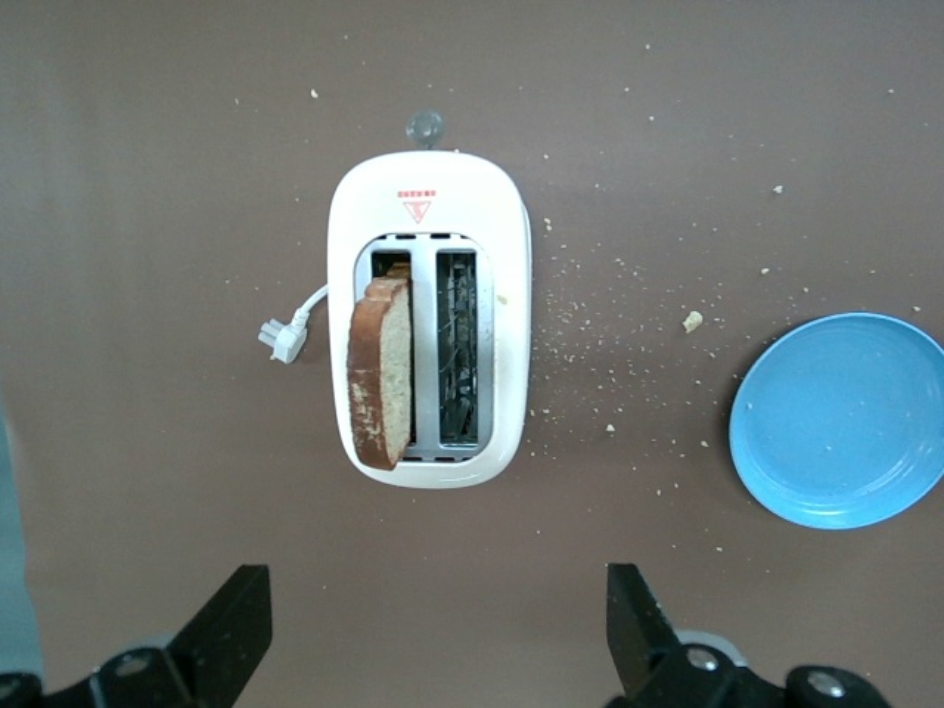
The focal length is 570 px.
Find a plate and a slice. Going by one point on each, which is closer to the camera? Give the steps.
Plate: pixel (837, 416), depth ≈ 51.3 cm
Slice: pixel (381, 338), depth ≈ 30.6 cm
Comparison: 30.6 < 51.3
Closer to the camera: slice
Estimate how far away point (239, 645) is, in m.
0.131
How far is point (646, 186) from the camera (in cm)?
49.3
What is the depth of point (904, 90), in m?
0.465
